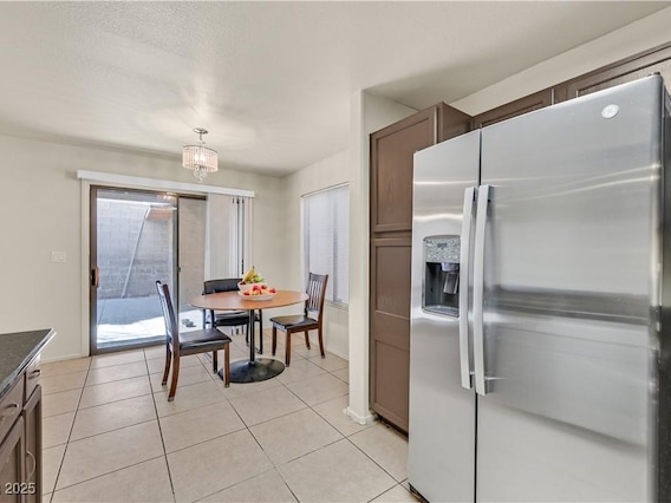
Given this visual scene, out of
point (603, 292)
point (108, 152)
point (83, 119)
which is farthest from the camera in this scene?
point (108, 152)

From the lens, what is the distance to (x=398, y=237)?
2.17 m

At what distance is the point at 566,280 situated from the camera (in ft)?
3.46

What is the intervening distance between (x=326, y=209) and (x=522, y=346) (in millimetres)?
3326

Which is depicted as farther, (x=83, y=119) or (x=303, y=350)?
(x=303, y=350)

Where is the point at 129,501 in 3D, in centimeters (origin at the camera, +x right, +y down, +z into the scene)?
(-105, 128, 167)

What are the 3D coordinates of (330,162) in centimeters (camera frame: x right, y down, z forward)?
(-6, -116, 412)

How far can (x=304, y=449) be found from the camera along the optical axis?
207 centimetres

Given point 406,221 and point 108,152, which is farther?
point 108,152

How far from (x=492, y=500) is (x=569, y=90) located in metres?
1.96

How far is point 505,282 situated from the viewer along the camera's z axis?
1.22 meters

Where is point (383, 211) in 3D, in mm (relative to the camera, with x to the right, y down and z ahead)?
(354, -290, 2306)

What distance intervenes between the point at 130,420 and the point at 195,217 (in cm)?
279

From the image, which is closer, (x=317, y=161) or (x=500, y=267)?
(x=500, y=267)

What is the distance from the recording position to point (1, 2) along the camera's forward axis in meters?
1.60

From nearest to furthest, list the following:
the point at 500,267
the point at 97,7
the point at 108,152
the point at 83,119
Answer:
1. the point at 500,267
2. the point at 97,7
3. the point at 83,119
4. the point at 108,152

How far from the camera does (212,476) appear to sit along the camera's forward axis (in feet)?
6.04

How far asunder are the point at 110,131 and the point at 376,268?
3.02 meters

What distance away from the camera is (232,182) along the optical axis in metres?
4.77

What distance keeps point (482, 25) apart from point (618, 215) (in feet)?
4.24

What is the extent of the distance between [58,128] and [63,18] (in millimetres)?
1991

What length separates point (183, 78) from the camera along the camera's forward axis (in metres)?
2.25

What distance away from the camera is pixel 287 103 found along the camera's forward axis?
2620 millimetres
